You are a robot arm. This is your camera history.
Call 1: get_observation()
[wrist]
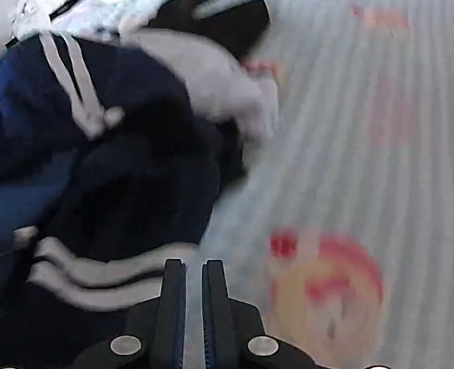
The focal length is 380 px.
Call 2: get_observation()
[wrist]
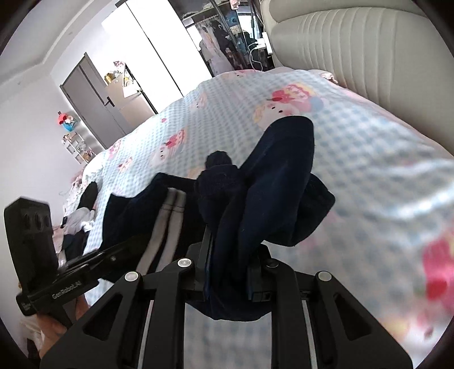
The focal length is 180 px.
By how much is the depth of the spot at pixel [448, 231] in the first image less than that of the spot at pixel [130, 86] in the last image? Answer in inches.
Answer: 49.3
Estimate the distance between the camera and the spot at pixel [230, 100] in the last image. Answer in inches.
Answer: 27.8
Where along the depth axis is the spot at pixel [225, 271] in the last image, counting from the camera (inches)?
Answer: 3.3
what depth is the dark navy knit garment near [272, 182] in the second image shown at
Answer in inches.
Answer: 3.8
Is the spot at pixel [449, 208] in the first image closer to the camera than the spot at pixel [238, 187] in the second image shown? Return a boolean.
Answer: false
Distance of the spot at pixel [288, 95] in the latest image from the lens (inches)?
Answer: 17.7
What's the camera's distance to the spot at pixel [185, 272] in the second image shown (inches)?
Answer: 2.8
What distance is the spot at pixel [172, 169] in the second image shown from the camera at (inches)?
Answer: 23.7
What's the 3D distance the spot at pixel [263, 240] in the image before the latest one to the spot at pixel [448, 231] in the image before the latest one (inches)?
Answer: 8.6
